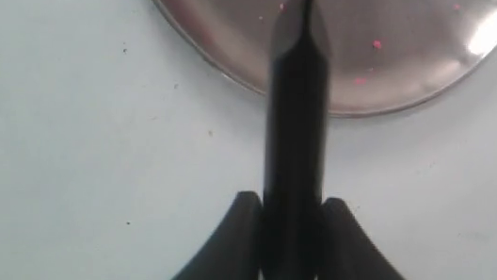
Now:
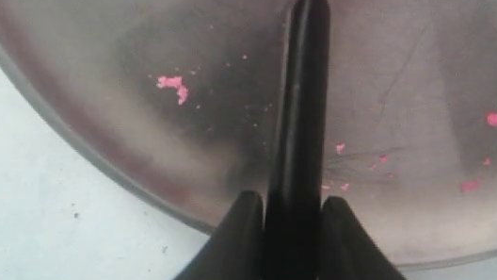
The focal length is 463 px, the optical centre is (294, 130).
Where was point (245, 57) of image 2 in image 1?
out of view
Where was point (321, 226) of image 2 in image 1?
on the gripper
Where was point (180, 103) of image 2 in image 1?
out of view
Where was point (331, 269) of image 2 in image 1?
on the gripper
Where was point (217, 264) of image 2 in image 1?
on the gripper
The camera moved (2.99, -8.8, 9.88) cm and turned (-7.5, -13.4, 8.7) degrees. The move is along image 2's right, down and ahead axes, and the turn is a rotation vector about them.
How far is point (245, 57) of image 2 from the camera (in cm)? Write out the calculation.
In image 1: out of view, so can't triangulate
Depth by eye ≈ 12.9 cm
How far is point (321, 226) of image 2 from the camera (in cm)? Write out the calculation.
In image 1: it moves with the camera, so can't triangulate
Depth by eye ≈ 10.4 cm
